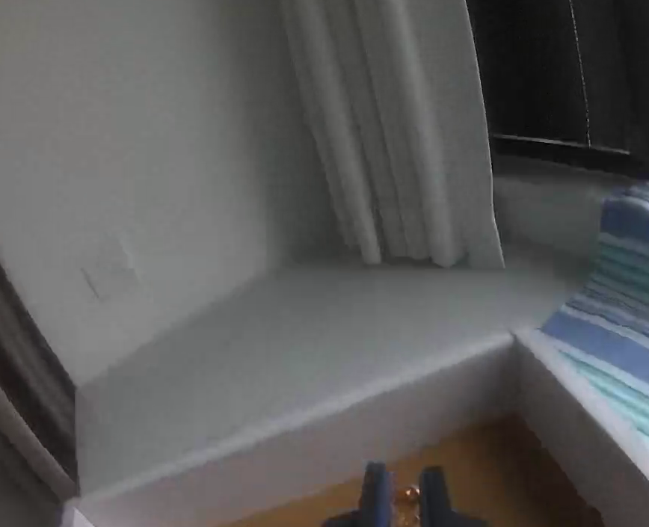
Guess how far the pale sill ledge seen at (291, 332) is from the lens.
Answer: 69.1 centimetres
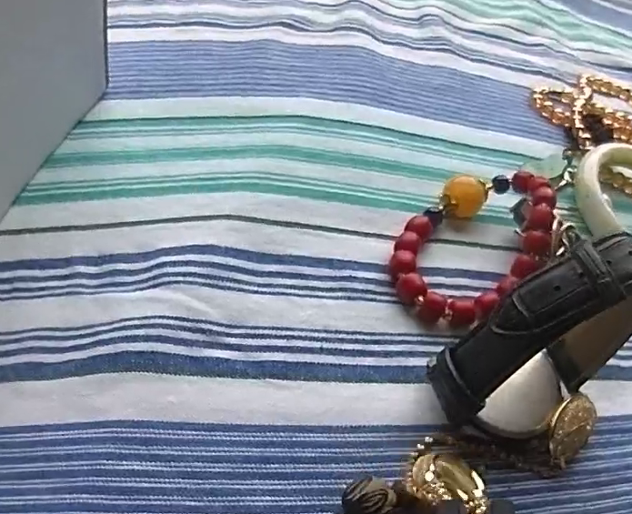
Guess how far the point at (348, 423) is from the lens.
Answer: 15.3 centimetres
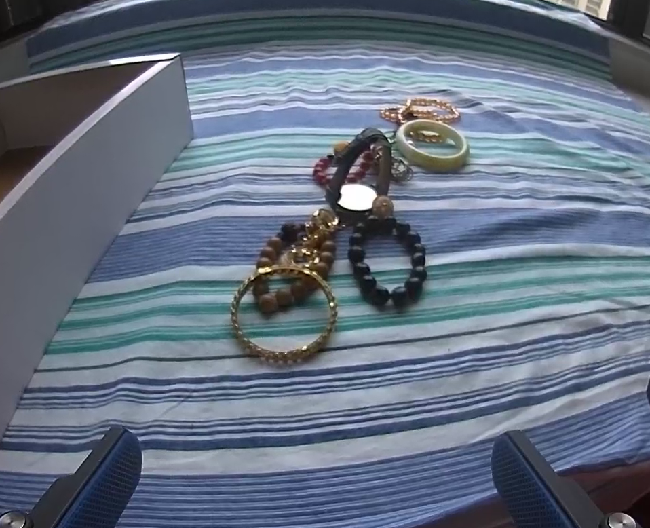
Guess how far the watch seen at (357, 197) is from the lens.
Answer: 34.1 centimetres
